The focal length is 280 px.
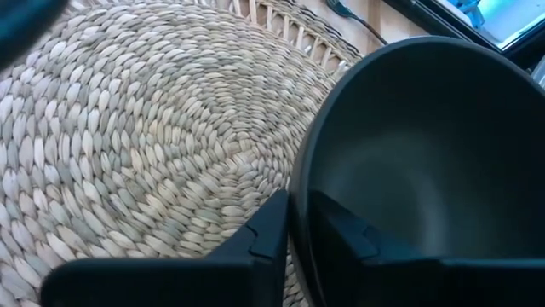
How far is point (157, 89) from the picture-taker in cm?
16.2

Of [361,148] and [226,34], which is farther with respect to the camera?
[226,34]

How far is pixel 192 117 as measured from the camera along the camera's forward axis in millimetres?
165

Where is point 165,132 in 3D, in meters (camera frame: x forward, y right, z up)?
(0.153, -0.061, 0.013)

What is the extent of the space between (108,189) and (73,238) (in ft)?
0.08

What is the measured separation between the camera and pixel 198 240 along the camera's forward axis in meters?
0.14

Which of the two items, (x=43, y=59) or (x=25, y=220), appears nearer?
(x=25, y=220)

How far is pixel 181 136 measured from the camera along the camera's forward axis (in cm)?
15.7

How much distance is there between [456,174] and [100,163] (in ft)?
0.60

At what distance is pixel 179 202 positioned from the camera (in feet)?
0.46

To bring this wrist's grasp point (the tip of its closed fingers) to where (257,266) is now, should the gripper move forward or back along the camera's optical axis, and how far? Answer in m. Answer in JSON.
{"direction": "back", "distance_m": 0.070}

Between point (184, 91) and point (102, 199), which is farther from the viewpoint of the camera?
point (184, 91)

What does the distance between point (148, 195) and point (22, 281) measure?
54 millimetres

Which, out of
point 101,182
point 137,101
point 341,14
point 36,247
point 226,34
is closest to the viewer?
point 36,247

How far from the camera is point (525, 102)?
0.412ft

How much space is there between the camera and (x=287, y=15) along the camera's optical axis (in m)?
0.26

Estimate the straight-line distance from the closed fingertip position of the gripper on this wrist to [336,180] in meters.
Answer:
0.03

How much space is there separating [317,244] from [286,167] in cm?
9.3

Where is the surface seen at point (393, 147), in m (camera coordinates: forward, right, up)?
(0.145, 0.063, 0.005)

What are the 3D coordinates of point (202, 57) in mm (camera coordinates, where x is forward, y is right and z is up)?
(187, -49, 67)

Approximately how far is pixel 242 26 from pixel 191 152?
0.12m

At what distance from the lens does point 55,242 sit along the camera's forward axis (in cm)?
11.1

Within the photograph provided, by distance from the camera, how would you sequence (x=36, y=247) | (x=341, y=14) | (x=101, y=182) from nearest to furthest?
(x=36, y=247)
(x=101, y=182)
(x=341, y=14)

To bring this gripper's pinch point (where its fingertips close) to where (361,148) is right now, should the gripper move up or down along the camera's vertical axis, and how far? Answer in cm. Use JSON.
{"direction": "up", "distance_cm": 2.3}

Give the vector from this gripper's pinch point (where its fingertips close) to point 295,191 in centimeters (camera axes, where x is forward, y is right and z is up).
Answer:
(-1.6, -0.3, 0.7)

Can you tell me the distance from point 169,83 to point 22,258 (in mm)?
110

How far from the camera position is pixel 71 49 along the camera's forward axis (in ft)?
0.49
